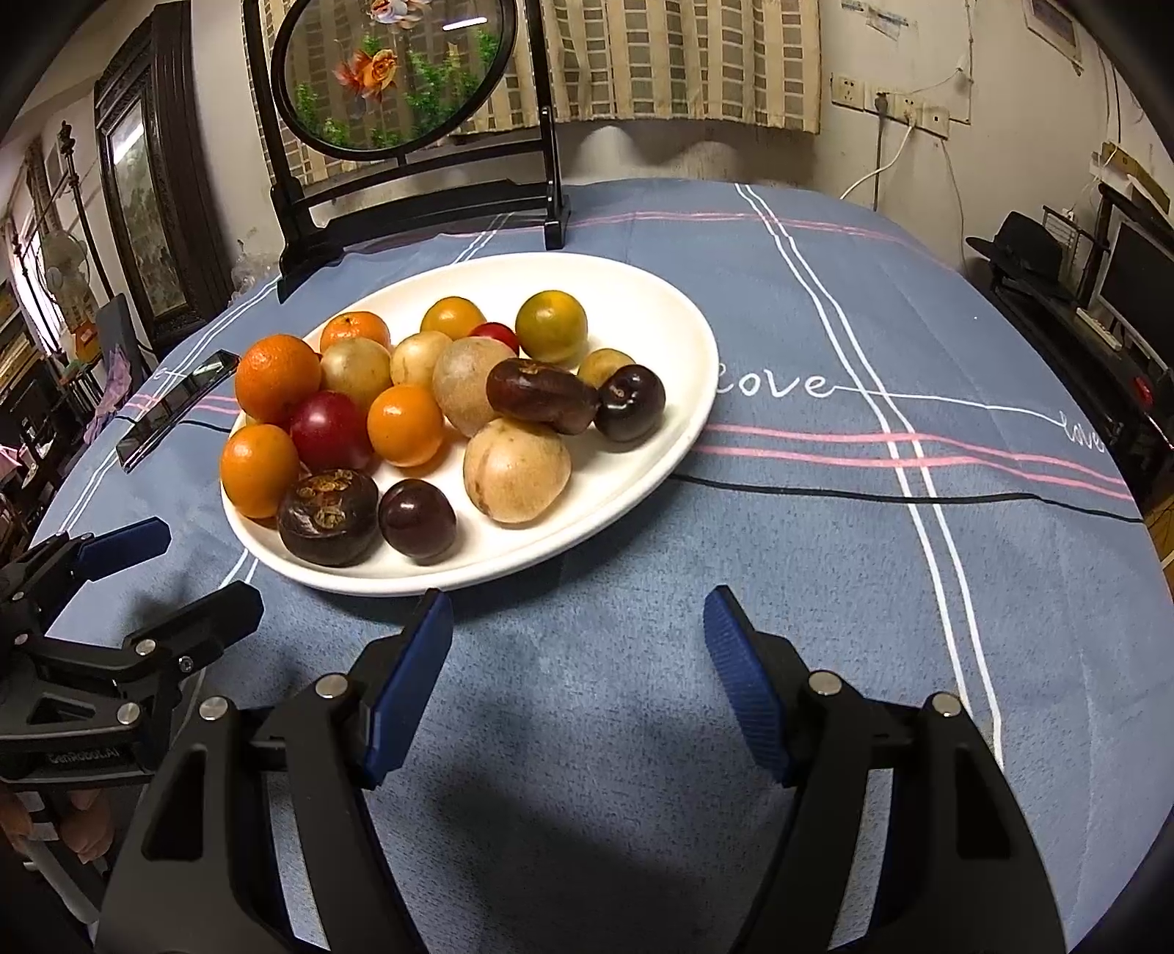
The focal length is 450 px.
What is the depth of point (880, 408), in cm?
18.6
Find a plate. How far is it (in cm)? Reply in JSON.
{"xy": [637, 312], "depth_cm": 23.6}
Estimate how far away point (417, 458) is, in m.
0.180
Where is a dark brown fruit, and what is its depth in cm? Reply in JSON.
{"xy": [536, 392], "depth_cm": 14.7}
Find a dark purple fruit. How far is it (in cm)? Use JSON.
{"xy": [417, 521], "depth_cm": 14.1}
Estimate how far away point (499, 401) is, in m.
0.153
